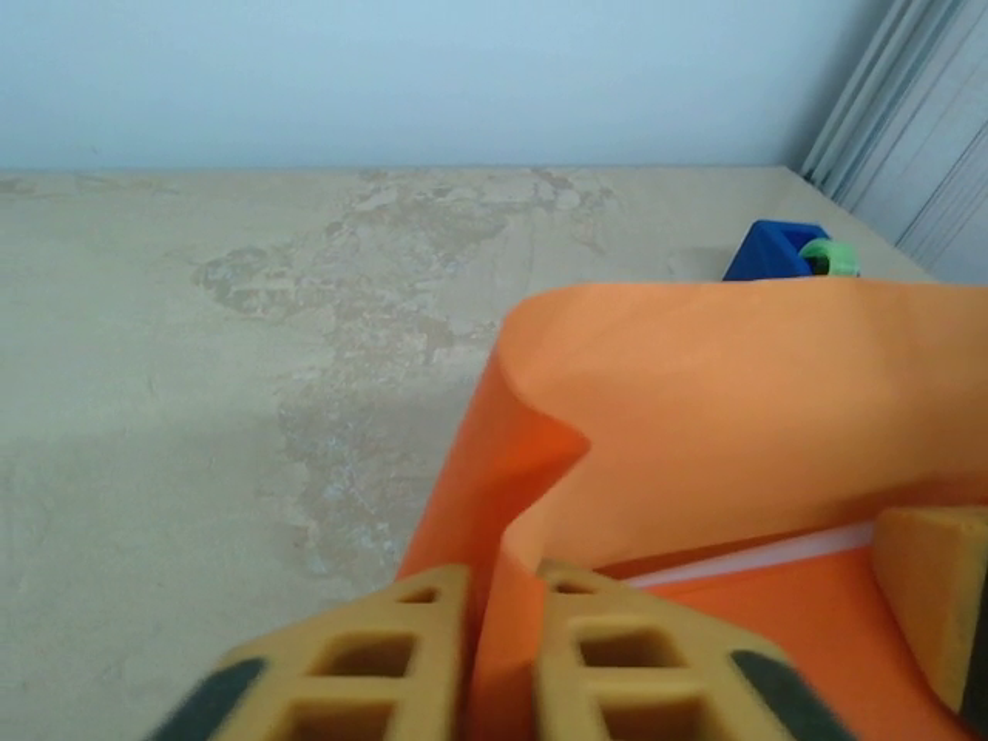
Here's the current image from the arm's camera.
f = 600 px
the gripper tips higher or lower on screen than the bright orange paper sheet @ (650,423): lower
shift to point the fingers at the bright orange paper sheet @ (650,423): 3 centimeters to the right, 0 centimeters up
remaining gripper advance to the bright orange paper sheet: 4 centimeters
